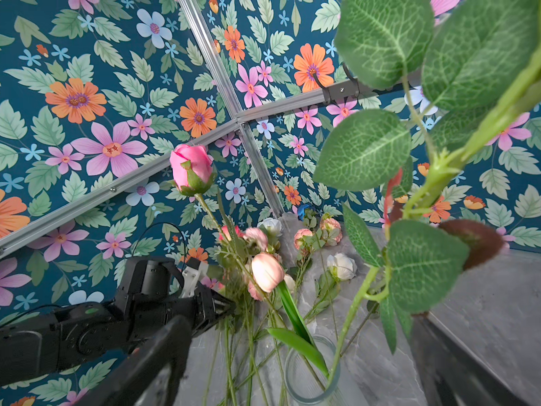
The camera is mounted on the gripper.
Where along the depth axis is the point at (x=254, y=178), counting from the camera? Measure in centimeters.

Its depth is about 93.7 centimeters.

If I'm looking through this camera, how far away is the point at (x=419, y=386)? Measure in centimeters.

Maybe 35.1 centimeters.

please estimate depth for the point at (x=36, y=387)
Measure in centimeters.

It's roughly 58.2 centimeters from the lens.

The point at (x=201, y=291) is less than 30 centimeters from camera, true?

nope

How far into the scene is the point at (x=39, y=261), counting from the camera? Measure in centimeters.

Close to 56.2 centimeters.

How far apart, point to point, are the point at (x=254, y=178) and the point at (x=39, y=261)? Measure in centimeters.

Somewhere around 62.1 centimeters.

